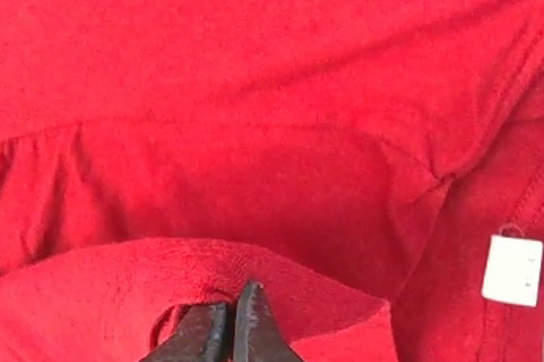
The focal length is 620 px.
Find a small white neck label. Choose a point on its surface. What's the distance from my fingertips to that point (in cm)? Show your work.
Where the fingertips would meet: pixel (234, 298), depth ≈ 14.9 cm
Small white neck label: pixel (513, 269), depth ≈ 24.4 cm
Forward = object depth − fingertip depth = 24.4 − 14.9 = 9.5 cm
Right of the fingertips ≈ 10.6 cm
Down from the fingertips ≈ 0.1 cm
Straight-line distance = √(forward² + right² + down²) = √(9.5² + 10.6² + 0.1²) = 14.2 cm
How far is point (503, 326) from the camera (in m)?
0.257
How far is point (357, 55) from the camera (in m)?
0.241
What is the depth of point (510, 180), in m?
0.243
